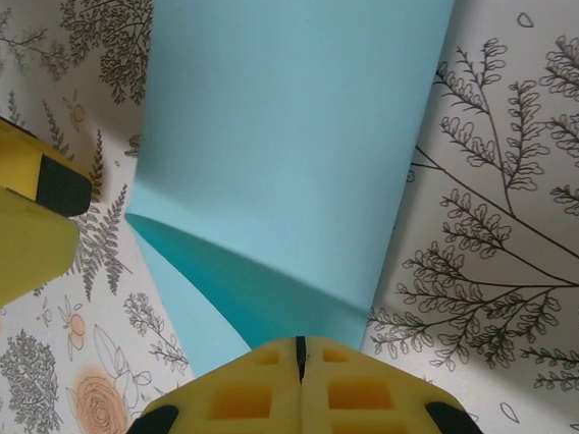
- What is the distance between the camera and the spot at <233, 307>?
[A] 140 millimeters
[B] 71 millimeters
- A
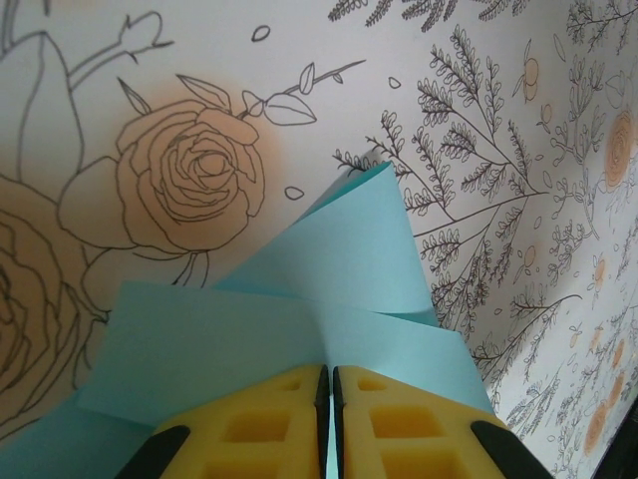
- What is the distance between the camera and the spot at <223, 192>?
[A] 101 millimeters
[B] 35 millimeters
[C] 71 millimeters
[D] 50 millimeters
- C
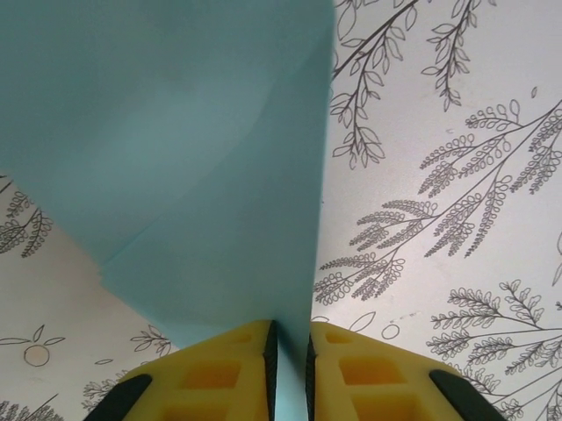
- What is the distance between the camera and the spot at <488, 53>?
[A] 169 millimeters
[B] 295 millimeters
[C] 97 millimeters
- C
